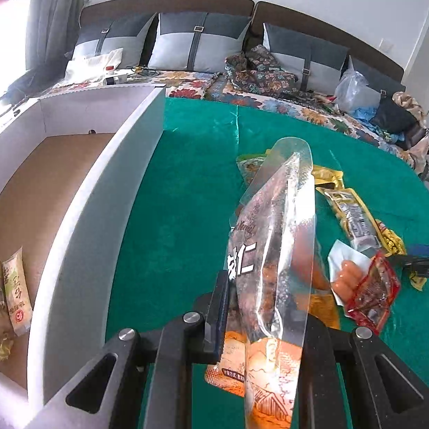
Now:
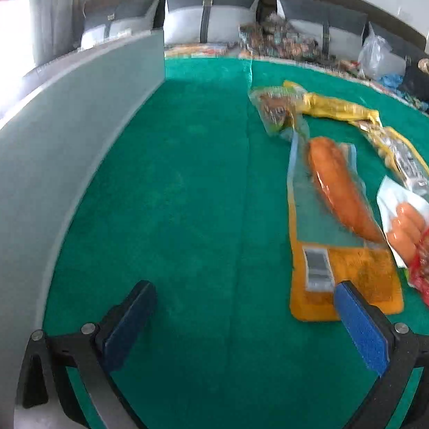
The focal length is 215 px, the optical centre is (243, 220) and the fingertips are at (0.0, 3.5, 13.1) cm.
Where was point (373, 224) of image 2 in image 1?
[322, 277]
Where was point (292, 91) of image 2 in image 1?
[273, 160]
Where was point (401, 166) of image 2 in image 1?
[351, 228]
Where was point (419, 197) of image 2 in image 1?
[361, 254]
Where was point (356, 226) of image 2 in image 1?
[309, 280]
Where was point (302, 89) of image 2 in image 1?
[281, 157]
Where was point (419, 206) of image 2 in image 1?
[359, 262]
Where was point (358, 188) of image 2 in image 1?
[314, 251]
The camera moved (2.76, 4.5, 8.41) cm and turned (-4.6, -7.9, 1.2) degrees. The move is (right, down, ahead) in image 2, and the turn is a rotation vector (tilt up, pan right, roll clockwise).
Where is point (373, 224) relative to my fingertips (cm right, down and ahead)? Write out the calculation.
Match in image 1: (322, 277)
Lens distortion: too large to triangulate
Depth by eye ≈ 14.4 cm
Right of the camera ≈ 10.1 cm
Down from the camera ≈ 0.3 cm
Offset = (right, down, depth) - fingertips = (10.1, 0.3, 14.4) - (0.0, 3.5, 13.1) = (10.1, -3.2, 1.3) cm
Would closing now pinch that exact spot? no
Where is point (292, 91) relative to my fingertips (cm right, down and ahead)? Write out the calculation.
Match in image 1: (273, 160)
Lens distortion: too large to triangulate
Depth by eye ≈ 24.6 cm
Right of the camera ≈ 6.6 cm
Down from the camera ≈ -17.5 cm
Offset = (right, down, depth) - fingertips = (6.6, -17.5, 24.6) - (0.0, 3.5, 13.1) = (6.6, -21.0, 11.5) cm
Would closing now pinch that exact spot? no
